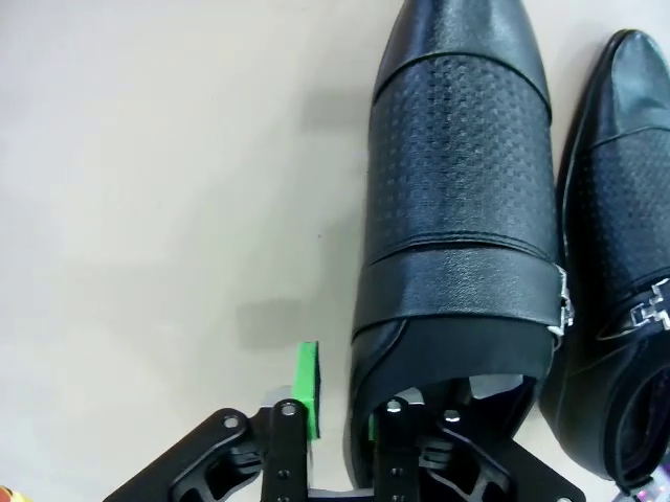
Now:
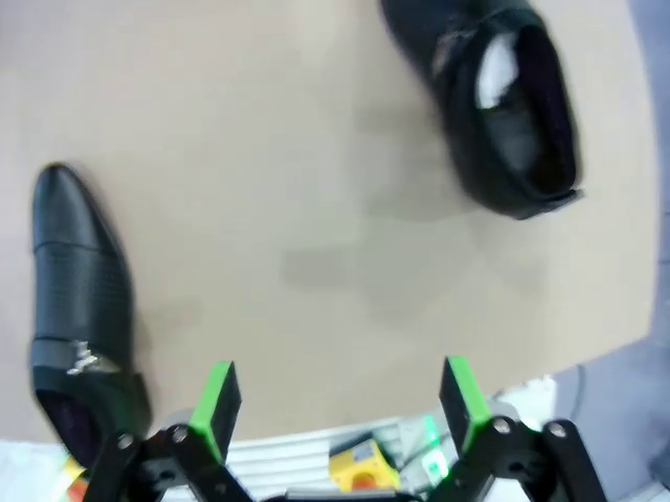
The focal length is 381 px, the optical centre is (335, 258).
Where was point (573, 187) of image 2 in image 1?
[649, 473]
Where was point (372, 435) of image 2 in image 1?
out of view
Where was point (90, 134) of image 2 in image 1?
[93, 194]
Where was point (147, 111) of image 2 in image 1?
[195, 201]
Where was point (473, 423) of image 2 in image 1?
on the gripper
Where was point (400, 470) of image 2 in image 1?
out of view
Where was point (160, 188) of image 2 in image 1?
[189, 319]
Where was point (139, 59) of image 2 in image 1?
[204, 105]
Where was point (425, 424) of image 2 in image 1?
out of view
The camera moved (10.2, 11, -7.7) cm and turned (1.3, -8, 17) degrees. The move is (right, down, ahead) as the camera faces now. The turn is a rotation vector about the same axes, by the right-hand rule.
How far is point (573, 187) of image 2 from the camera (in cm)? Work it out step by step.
Same point in image 1: (649, 473)
Lens distortion: too large to triangulate
Depth: about 18.8 cm
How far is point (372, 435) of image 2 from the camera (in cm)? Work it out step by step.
Same point in image 1: out of view, so can't triangulate
Depth: about 49.6 cm
